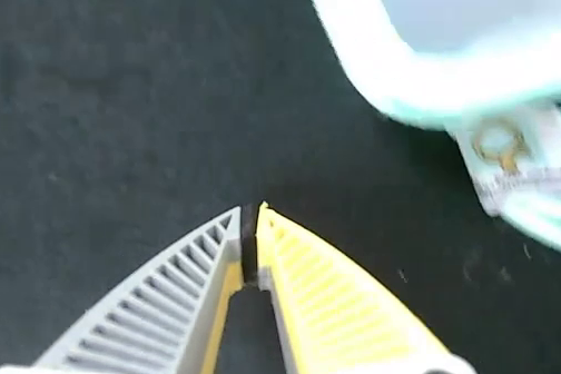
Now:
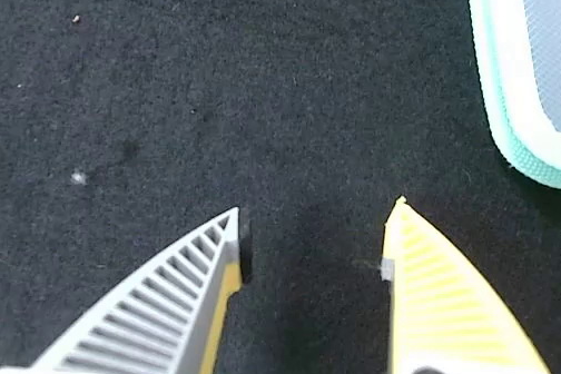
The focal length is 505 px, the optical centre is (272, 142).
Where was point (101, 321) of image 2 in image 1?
on the gripper
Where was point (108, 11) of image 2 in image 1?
out of view
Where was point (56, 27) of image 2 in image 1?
out of view
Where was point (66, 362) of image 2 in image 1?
on the gripper
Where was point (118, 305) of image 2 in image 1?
on the gripper
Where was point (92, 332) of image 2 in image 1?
on the gripper
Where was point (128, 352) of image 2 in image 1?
on the gripper
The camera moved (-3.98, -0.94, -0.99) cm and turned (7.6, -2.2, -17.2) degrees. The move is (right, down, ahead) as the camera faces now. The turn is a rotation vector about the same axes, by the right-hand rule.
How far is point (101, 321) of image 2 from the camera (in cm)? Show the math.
Match in image 1: it moves with the camera, so can't triangulate
Depth: about 8.8 cm
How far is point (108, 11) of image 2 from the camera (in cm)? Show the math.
Match in image 1: out of view, so can't triangulate
Depth: about 17.9 cm
